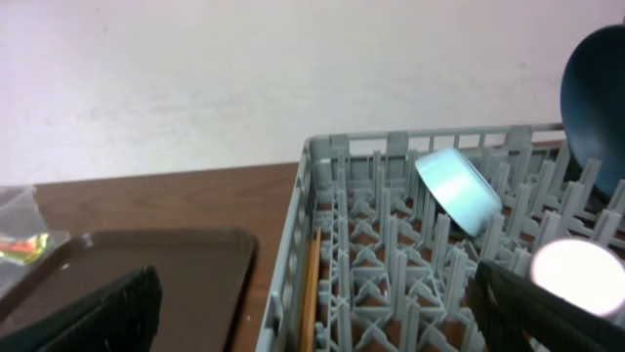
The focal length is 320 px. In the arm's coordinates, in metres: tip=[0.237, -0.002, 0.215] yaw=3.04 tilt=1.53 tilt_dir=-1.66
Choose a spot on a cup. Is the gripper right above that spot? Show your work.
Cup: pixel (571, 269)
Where the gripper would land: below the picture
Offset right in the picture ~ 0.196 m
Offset up in the picture ~ 0.122 m
Picture right, in the arm's axes = (cos(yaw), sin(yaw)) = (cos(3.04), sin(3.04)) = (-0.995, 0.101)
Picture up, in the arm's axes = (-sin(yaw), cos(yaw)) = (-0.101, -0.995)
Move = offset right * picture right + offset up * picture up = 0.196 * (-0.995, 0.101) + 0.122 * (-0.101, -0.995) = (-0.207, -0.102) m
New position = tip + move = (0.237, -0.002) + (-0.207, -0.102) = (0.030, -0.104) m
Distance to move = sqrt((-0.207)**2 + (-0.102)**2) = 0.231 m
Lined up (within 0.02 m)? 0.231 >= 0.02, so no
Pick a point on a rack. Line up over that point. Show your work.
Rack: pixel (322, 157)
Where the gripper would land: below the picture
Offset right in the picture ~ 0.002 m
Offset up in the picture ~ 0.418 m
Picture right, in the arm's axes = (cos(yaw), sin(yaw)) = (cos(3.04), sin(3.04)) = (-0.995, 0.101)
Picture up, in the arm's axes = (-sin(yaw), cos(yaw)) = (-0.101, -0.995)
Move = offset right * picture right + offset up * picture up = 0.002 * (-0.995, 0.101) + 0.418 * (-0.101, -0.995) = (-0.044, -0.416) m
New position = tip + move = (0.237, -0.002) + (-0.044, -0.416) = (0.193, -0.418) m
Distance to move = sqrt((-0.044)**2 + (-0.416)**2) = 0.418 m
Lined up to begin with (within 0.02 m)? 0.418 >= 0.02, so no
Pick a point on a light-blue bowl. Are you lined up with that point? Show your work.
Light-blue bowl: pixel (458, 189)
Where the gripper would land: below the picture
Offset right in the picture ~ 0.153 m
Offset up in the picture ~ 0.243 m
Picture right, in the arm's axes = (cos(yaw), sin(yaw)) = (cos(3.04), sin(3.04)) = (-0.995, 0.101)
Picture up, in the arm's axes = (-sin(yaw), cos(yaw)) = (-0.101, -0.995)
Move = offset right * picture right + offset up * picture up = 0.153 * (-0.995, 0.101) + 0.243 * (-0.101, -0.995) = (-0.177, -0.226) m
New position = tip + move = (0.237, -0.002) + (-0.177, -0.226) = (0.060, -0.228) m
Distance to move = sqrt((-0.177)**2 + (-0.226)**2) = 0.287 m
Lined up (within 0.02 m)? 0.287 >= 0.02, so no
